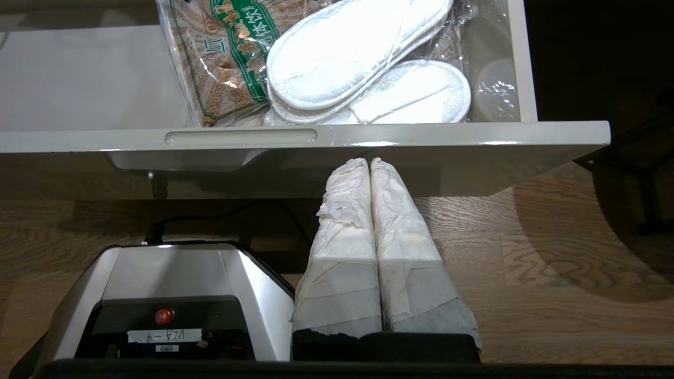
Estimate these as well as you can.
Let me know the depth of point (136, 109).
50.0 cm

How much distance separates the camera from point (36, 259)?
87.7 cm

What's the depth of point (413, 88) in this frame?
43.5 cm

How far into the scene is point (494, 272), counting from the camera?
80.7 cm

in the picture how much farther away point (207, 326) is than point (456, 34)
14.9 cm

